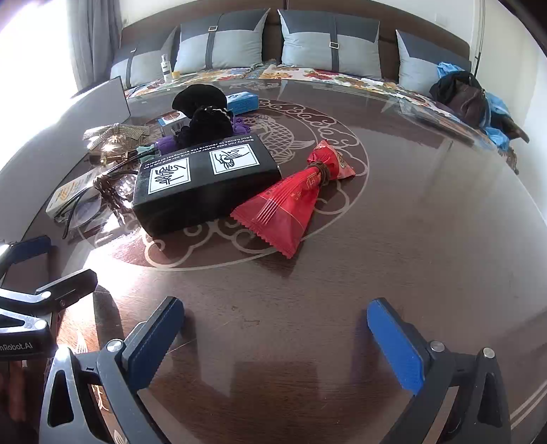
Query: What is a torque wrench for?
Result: It tightens fasteners to a set torque.
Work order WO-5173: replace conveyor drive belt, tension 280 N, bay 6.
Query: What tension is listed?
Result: The listed tension is 280 N.
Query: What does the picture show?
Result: A gripper with blue-padded fingers faces a glossy table holding a cluster of small objects, with a cushioned sofa behind it.
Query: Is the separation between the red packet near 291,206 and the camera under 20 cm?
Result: Yes
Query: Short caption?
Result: Assorted items on a shiny brown table
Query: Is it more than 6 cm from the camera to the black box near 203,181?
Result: Yes
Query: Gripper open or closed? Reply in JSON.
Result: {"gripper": "open"}
